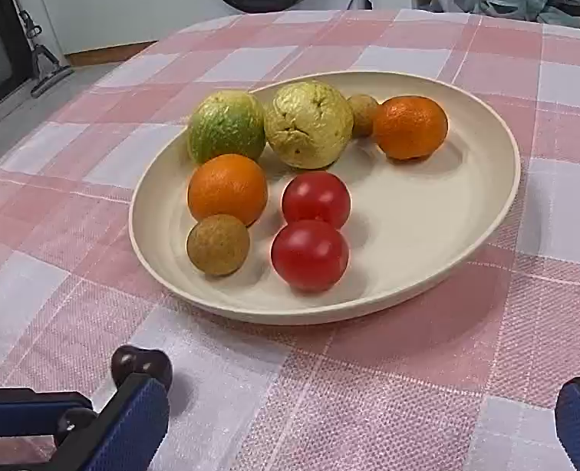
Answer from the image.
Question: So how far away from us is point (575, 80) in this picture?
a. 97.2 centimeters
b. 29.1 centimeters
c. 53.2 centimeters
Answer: b.

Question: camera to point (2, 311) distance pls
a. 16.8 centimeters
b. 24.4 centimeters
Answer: b.

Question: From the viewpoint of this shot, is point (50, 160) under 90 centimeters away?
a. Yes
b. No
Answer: a.

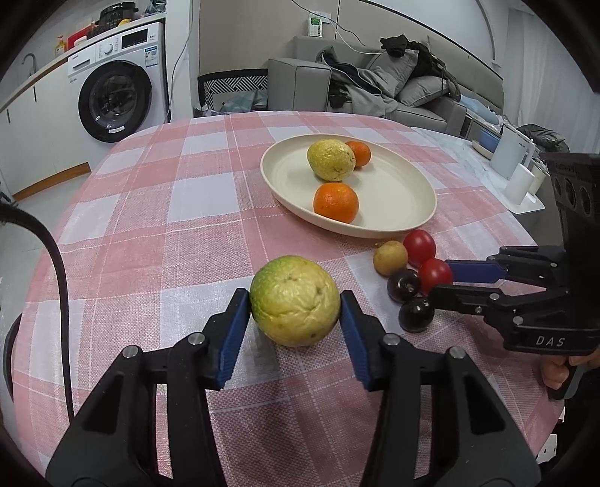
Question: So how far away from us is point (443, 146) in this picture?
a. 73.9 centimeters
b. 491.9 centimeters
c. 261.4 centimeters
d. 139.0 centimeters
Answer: a.

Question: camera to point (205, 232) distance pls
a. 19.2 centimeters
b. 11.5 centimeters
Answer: a.

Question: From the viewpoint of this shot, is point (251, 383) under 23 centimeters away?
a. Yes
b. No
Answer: a.

